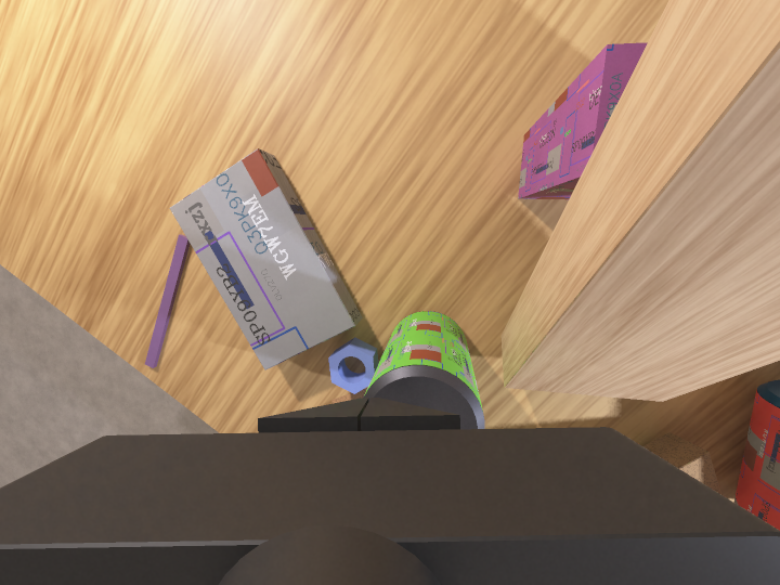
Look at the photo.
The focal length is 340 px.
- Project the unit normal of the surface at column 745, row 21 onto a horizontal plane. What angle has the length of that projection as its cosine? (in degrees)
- 0°
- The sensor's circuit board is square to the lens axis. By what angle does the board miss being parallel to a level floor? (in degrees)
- 14°
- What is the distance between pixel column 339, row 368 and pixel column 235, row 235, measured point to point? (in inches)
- 5 in
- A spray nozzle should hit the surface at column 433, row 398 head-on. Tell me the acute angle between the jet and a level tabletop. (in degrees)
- 90°
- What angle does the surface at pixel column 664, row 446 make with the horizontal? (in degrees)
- 90°
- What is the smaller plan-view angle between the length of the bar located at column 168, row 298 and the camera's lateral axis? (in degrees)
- 67°
